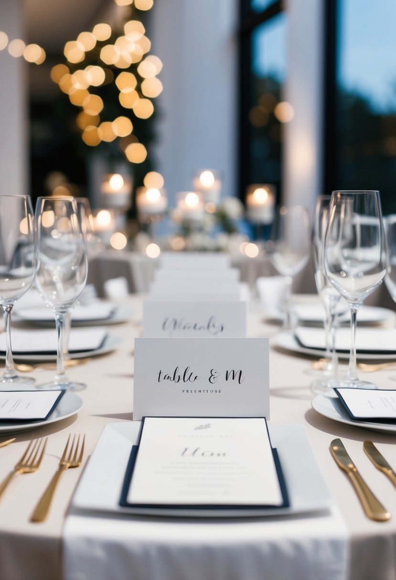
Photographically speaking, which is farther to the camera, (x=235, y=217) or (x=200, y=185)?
(x=235, y=217)

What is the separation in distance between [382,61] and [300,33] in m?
0.77

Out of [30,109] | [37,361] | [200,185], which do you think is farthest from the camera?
[30,109]

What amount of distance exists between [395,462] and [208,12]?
21.0 ft

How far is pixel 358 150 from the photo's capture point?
438 centimetres

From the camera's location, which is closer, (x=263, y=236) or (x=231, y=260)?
(x=231, y=260)

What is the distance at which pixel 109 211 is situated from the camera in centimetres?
365

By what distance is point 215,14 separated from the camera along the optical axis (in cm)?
627

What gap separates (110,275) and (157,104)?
395 centimetres

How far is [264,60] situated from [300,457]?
19.3ft

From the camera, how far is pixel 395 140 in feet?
12.9

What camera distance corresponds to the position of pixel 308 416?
2.62 feet

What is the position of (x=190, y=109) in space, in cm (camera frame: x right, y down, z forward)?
(-8, -191, 627)

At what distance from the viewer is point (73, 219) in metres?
0.90

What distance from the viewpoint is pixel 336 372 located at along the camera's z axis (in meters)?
1.00

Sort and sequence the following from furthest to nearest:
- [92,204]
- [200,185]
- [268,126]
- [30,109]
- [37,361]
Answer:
[30,109] > [92,204] > [268,126] > [200,185] > [37,361]

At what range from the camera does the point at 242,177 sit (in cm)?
647

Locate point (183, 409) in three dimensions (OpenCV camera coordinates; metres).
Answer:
(-0.02, 0.15, 0.73)

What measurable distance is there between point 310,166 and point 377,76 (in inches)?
30.6

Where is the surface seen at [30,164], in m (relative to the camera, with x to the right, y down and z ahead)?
(-3.74, -2.80, 13.18)

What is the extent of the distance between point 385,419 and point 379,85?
151 inches

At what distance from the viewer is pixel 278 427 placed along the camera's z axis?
684 mm
